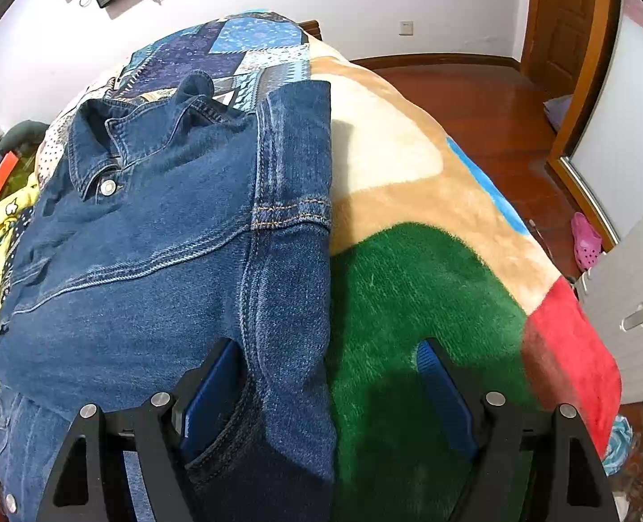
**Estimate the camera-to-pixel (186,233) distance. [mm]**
129

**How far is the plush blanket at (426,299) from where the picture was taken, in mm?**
112

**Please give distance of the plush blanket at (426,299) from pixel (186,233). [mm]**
119

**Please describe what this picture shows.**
The picture shows a folded blue denim garment lying on a bed beside a multicoloured plush blanket, with two dark gripper fingers in the foreground and a reddish-brown floor and a doorway in the background.

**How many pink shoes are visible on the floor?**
One pink shoe is visible on the floor.

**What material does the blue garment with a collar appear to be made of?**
The blue garment appears to be made of denim.

